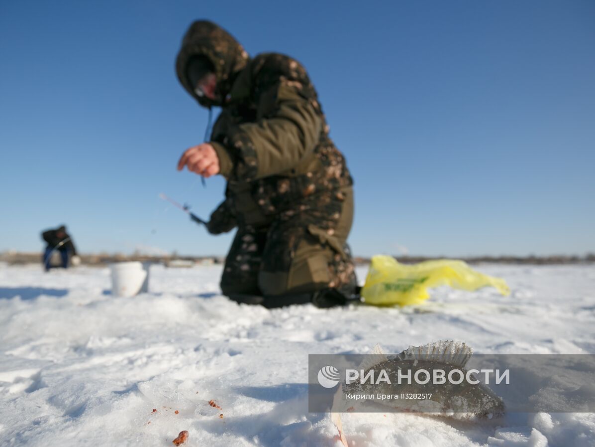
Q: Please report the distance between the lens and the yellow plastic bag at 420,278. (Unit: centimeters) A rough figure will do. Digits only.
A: 171
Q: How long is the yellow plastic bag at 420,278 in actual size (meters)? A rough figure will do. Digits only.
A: 0.56
